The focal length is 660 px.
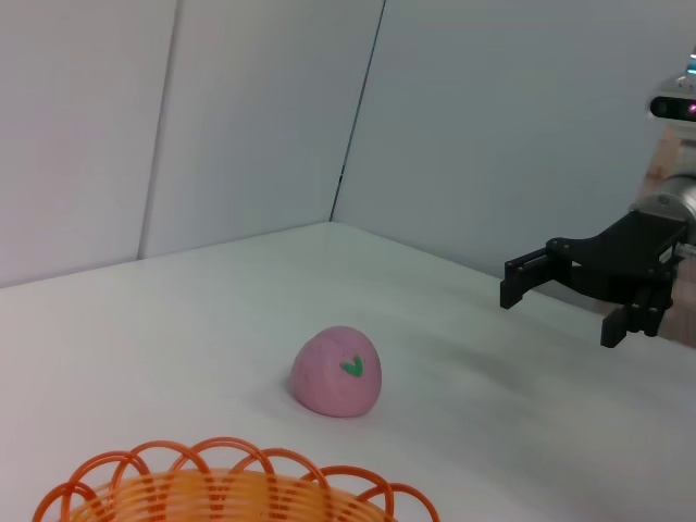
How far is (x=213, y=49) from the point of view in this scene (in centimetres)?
63.4

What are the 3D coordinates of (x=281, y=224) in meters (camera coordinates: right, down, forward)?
(-0.077, -0.051, 0.851)

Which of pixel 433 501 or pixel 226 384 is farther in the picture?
pixel 226 384

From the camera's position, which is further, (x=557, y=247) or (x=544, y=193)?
(x=544, y=193)

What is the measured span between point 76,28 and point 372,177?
0.522 meters

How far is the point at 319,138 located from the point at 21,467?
2.010 ft

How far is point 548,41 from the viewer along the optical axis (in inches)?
32.74

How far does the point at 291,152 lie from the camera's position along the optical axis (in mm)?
820

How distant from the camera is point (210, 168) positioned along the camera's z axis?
0.686 m

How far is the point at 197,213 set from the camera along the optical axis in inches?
27.14

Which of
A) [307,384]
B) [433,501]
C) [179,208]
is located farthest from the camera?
[179,208]

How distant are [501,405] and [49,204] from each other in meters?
0.387

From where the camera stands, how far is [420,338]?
61.4cm

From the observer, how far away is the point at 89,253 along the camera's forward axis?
578mm

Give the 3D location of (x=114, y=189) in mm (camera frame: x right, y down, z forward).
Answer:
(-196, -65, 578)

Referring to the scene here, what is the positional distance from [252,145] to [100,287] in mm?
263

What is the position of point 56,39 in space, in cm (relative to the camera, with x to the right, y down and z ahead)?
(-20.5, -16.2, 48.2)

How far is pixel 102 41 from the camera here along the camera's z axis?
51.9 cm

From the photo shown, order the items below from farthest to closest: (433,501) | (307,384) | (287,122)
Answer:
(287,122) > (307,384) > (433,501)

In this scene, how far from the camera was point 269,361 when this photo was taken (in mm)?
497

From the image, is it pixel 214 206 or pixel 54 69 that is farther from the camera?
pixel 214 206

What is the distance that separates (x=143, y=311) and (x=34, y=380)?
13.2 centimetres

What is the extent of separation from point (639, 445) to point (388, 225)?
50.8 centimetres
